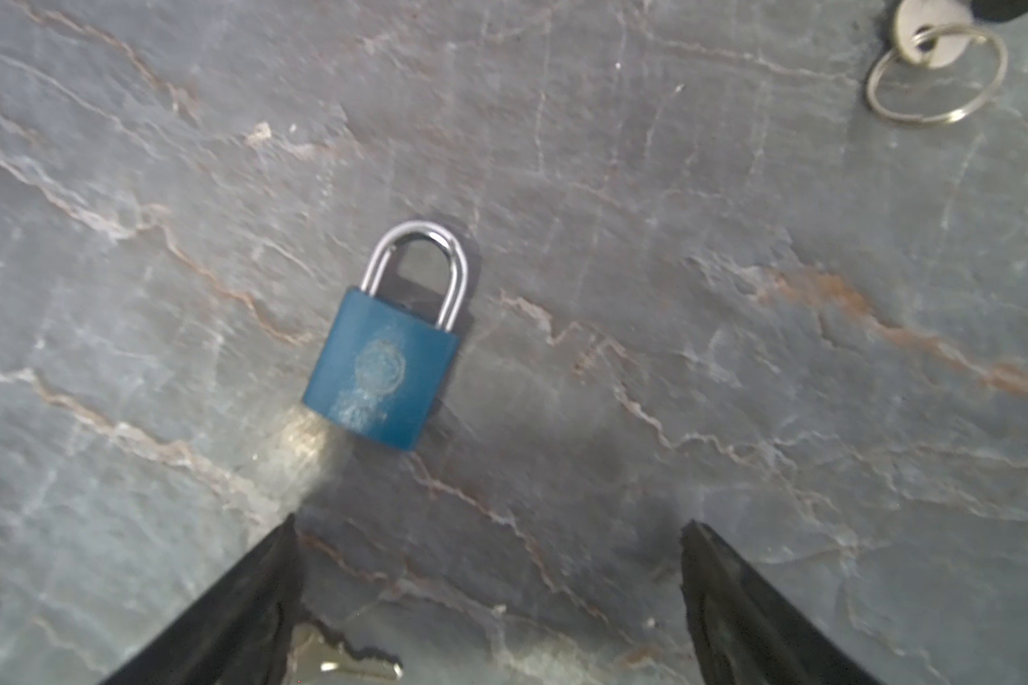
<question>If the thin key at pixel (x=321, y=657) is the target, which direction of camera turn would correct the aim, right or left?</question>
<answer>left</answer>
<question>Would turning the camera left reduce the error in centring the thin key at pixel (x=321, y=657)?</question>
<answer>yes</answer>
